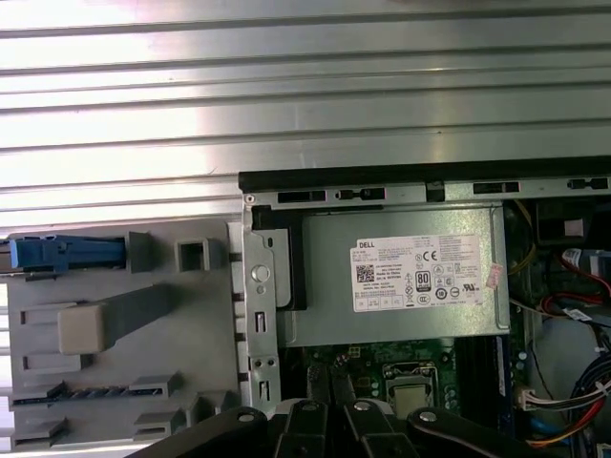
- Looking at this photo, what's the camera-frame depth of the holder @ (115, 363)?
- 36.4 centimeters
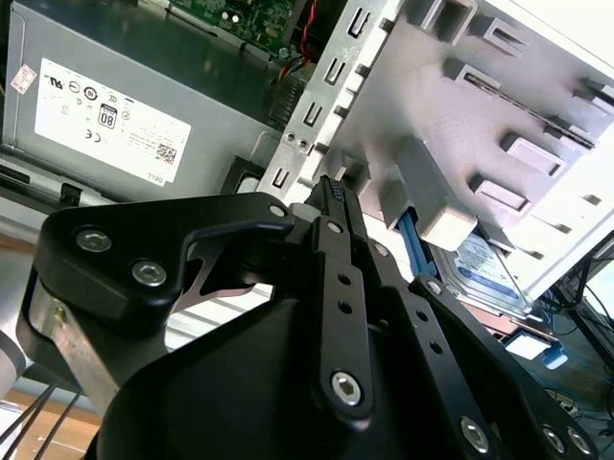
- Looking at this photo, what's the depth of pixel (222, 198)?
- 10.7 centimeters
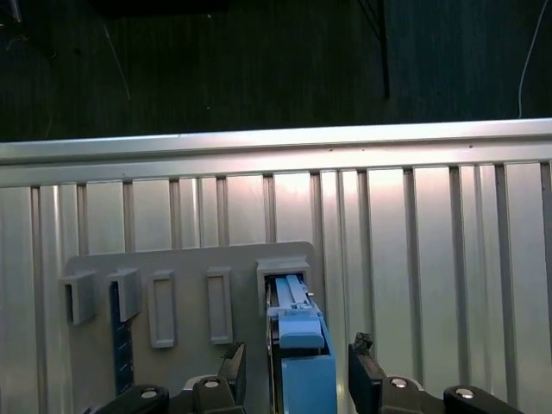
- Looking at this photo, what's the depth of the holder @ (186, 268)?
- 27.7 centimeters
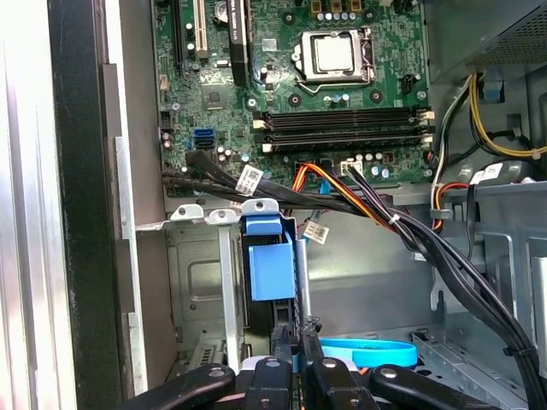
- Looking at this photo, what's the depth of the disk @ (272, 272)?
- 16.0 centimeters
